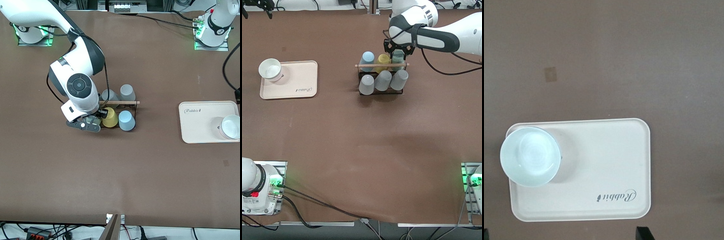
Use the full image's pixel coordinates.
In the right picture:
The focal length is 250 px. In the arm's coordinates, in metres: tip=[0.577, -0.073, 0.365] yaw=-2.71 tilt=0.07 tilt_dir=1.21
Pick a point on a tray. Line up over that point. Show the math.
Tray: at (609, 168)
Going straight down, the gripper lands at: (582, 144)
Error right in the picture ≈ 0.057 m
Error up in the picture ≈ -0.054 m
Picture right, in the arm's axes = (cos(yaw), sin(yaw)) = (cos(-2.71), sin(-2.71)) = (-0.908, -0.418)
Picture up, in the arm's axes = (-sin(yaw), cos(yaw)) = (0.418, -0.908)
Move = error right × picture right + error up × picture up = 0.057 × (-0.908, -0.418) + (-0.054) × (0.418, -0.908) = (-0.074, 0.025) m
Target = tip + move = (0.577, -0.073) + (-0.074, 0.025) = (0.503, -0.048) m
Length of the move = √((-0.074)² + 0.025²) = 0.078 m
Lined up before moving (within 0.02 m)? 0.078 ≥ 0.02, so no
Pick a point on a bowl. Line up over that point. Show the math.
Bowl: at (531, 156)
Going straight down, the gripper lands at: (582, 144)
Error right in the picture ≈ -0.110 m
Error up in the picture ≈ -0.021 m
Picture right, in the arm's axes = (cos(yaw), sin(yaw)) = (cos(-2.71), sin(-2.71)) = (-0.908, -0.418)
Picture up, in the arm's axes = (-sin(yaw), cos(yaw)) = (0.418, -0.908)
Move = error right × picture right + error up × picture up = -0.110 × (-0.908, -0.418) + (-0.021) × (0.418, -0.908) = (0.091, 0.065) m
Target = tip + move = (0.577, -0.073) + (0.091, 0.065) = (0.668, -0.008) m
Length of the move = √(0.091² + 0.065²) = 0.112 m
Lined up before moving (within 0.02 m)? 0.112 ≥ 0.02, so no
